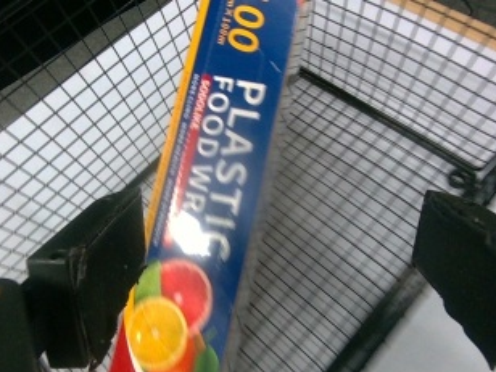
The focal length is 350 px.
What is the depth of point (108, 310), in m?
0.074
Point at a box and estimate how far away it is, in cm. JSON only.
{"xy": [179, 330], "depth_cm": 15.1}
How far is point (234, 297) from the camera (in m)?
0.152
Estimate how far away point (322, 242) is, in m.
0.250
